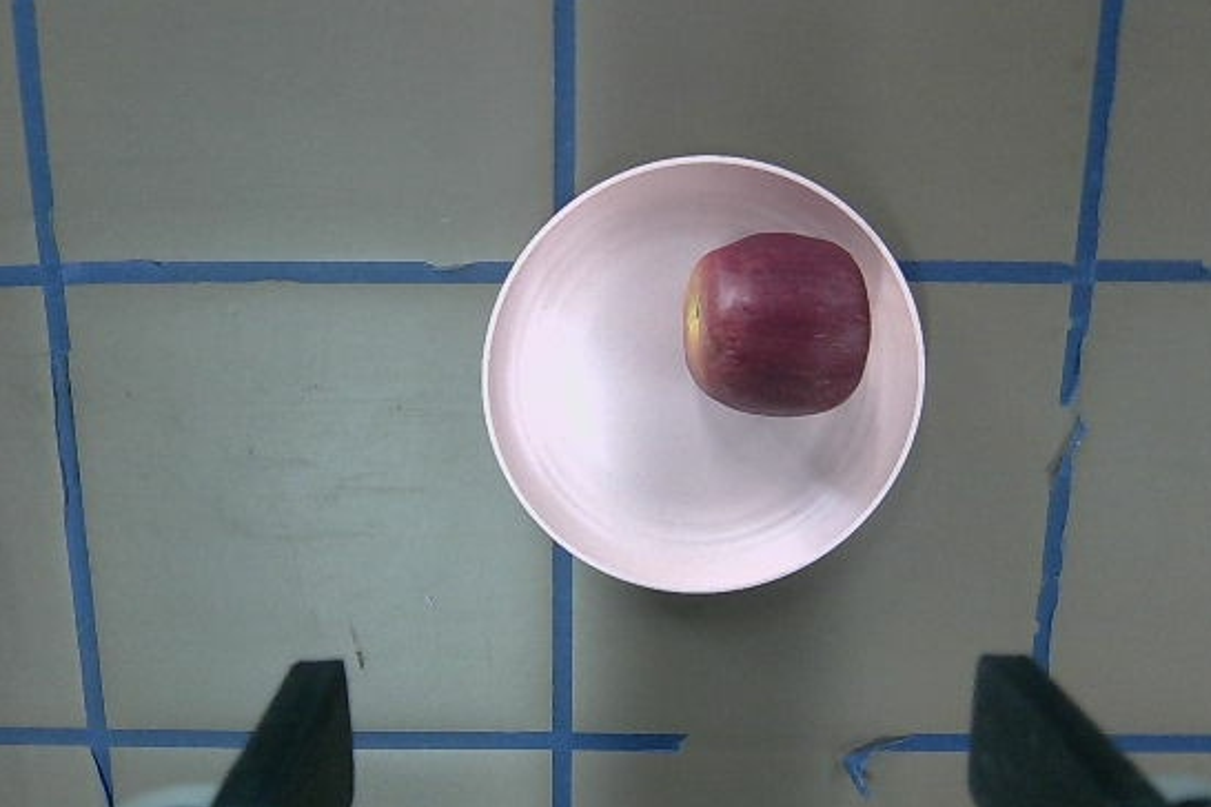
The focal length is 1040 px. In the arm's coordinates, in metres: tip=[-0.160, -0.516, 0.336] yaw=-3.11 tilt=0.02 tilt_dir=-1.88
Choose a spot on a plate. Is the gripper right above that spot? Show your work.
Plate: at (670, 491)
Going straight down, the gripper lands at: (620, 384)
Gap right in the image: about 0.023 m
Gap up in the image: about -0.052 m
Image right, in the arm's axes = (cos(yaw), sin(yaw)) = (cos(-3.11), sin(-3.11)) = (-1.000, -0.032)
Image up, in the arm's axes = (-sin(yaw), cos(yaw)) = (0.032, -1.000)
Move = gap right * image right + gap up * image up = 0.023 * (-1.000, -0.032) + (-0.052) * (0.032, -1.000) = (-0.025, 0.051) m
Goal = tip + move = (-0.160, -0.516) + (-0.025, 0.051) = (-0.185, -0.465) m
Distance to move = sqrt((-0.025)^2 + 0.051^2) = 0.057 m
Lined up (within 0.02 m)? 0.057 >= 0.02, so no
